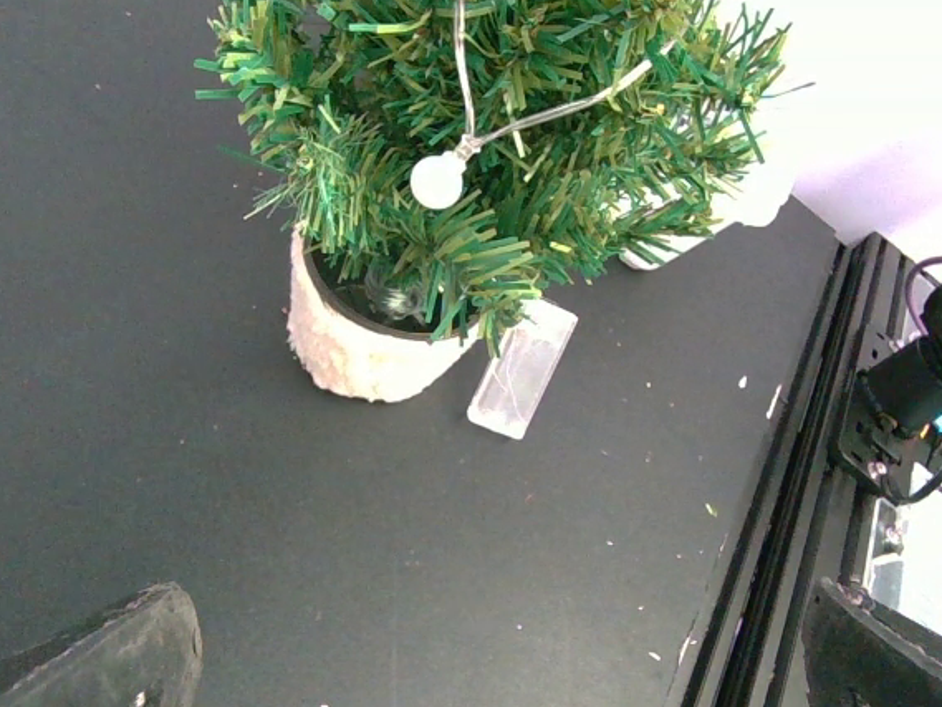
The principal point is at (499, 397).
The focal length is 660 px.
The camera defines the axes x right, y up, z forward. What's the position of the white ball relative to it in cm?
-1.8, 6.5, 18.9

